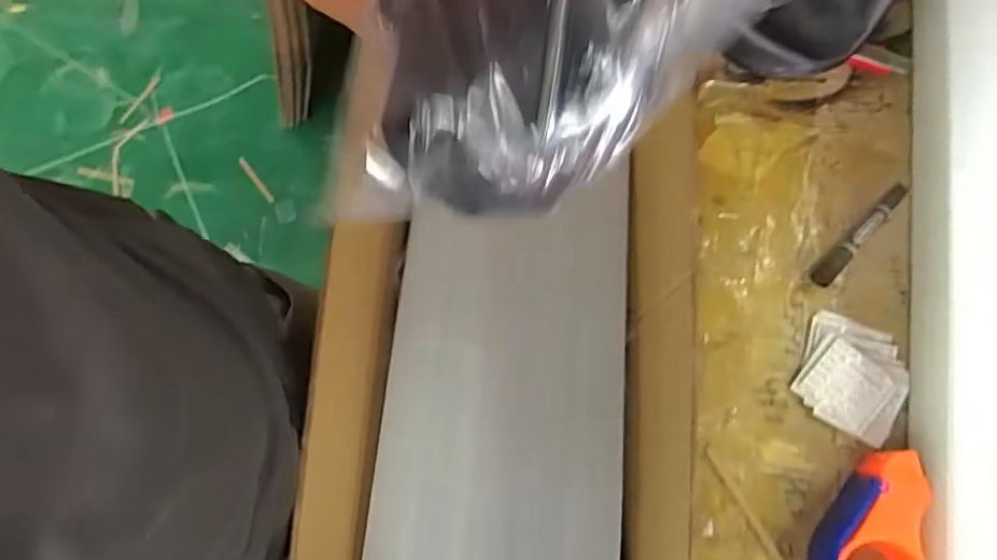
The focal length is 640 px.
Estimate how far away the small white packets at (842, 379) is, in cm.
65.1
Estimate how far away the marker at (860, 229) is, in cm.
67.3
